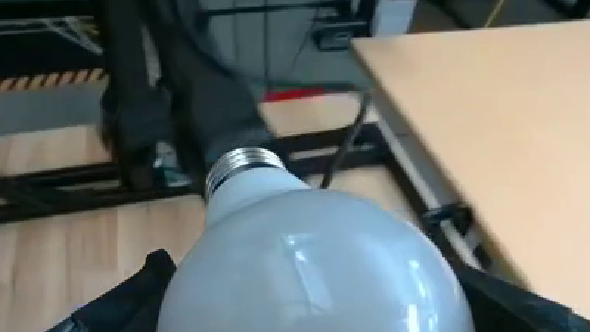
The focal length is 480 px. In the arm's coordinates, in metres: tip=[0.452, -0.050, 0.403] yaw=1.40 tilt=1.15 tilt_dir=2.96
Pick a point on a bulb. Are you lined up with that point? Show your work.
Bulb: at (314, 317)
Going straight down, the gripper lands at: (305, 274)
Gap right in the picture: about -0.003 m
Gap up in the picture: about -0.026 m
Picture right, in the arm's axes = (cos(yaw), sin(yaw)) = (cos(1.40), sin(1.40)) = (0.170, 0.985)
Picture up, in the arm's axes = (-sin(yaw), cos(yaw)) = (-0.985, 0.170)
Move = gap right * picture right + gap up * picture up = -0.003 * (0.170, 0.985) + (-0.026) * (-0.985, 0.170) = (0.025, -0.007) m
New position = tip + move = (0.452, -0.050) + (0.025, -0.007) = (0.477, -0.057) m
Distance to move = sqrt(0.025^2 + (-0.007)^2) = 0.026 m
Lined up (within 0.02 m)? 0.026 >= 0.02, so no
